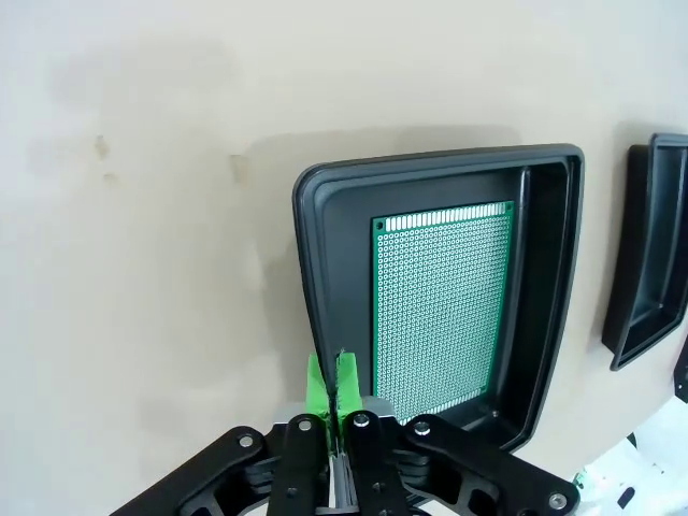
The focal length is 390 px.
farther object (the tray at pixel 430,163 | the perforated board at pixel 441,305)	perforated board
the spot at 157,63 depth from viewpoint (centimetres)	12
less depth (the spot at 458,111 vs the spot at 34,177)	spot at 34,177
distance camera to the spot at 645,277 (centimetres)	27
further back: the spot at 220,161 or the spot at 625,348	spot at 625,348
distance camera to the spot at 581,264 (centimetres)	23
